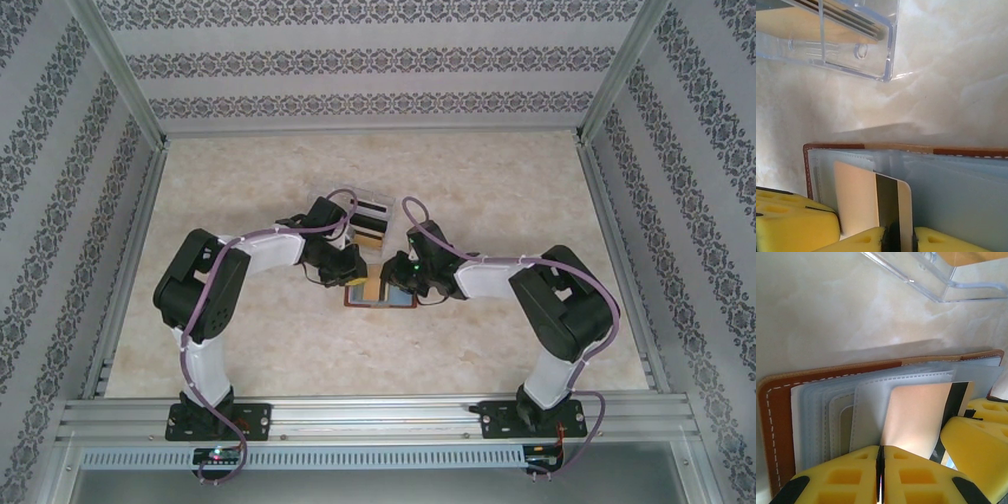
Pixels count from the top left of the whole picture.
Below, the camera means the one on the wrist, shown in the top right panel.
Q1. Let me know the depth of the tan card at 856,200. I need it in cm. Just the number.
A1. 11.5

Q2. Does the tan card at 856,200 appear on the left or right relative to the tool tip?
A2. left

